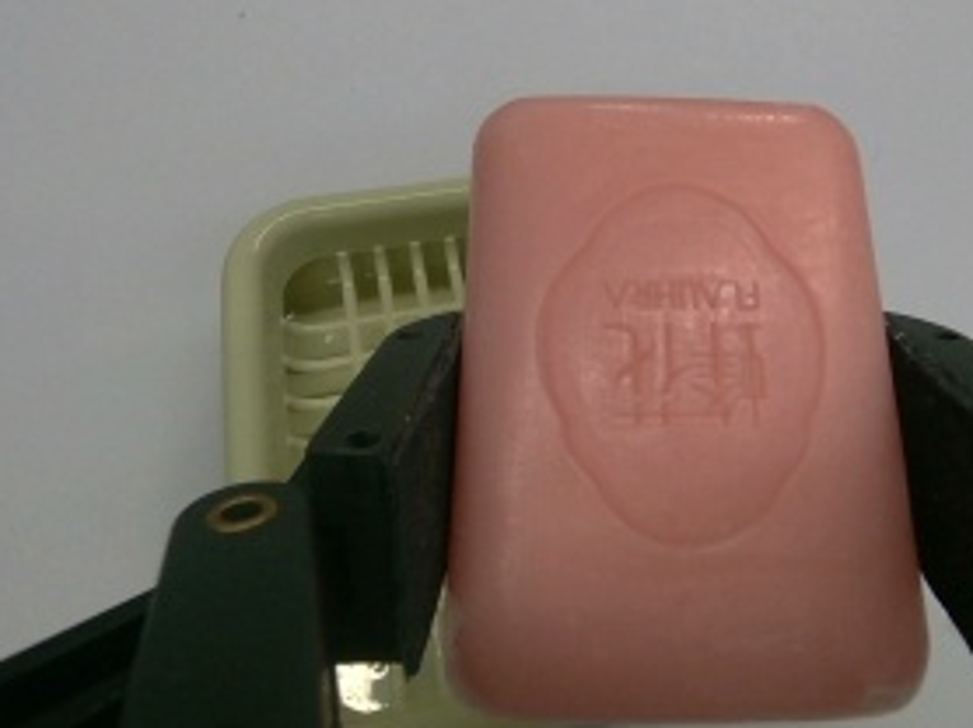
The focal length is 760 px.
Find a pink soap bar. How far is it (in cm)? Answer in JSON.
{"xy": [684, 565], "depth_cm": 7.7}
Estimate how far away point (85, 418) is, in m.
0.177
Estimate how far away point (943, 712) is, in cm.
16.5
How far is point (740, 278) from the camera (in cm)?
8.6
